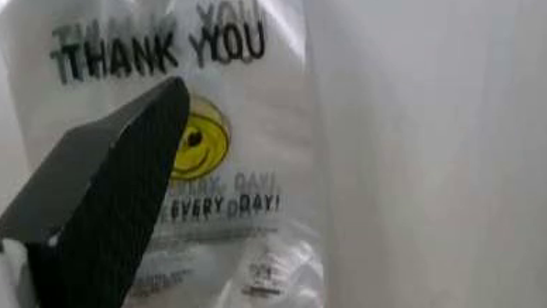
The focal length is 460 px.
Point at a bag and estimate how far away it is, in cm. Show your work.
Location: (126, 3)
Opposite edges: (14, 103), (305, 62)
Size in the image = sqrt((305 - 14)^2 + (103 - 62)^2) = 294 px
Real size: about 32.2 cm
Distance = focal length * real size / size in the image = 460 * 32.2 / 294 = 50.4 cm
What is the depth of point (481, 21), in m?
0.551
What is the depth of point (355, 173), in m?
0.579
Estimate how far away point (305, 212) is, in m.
0.497
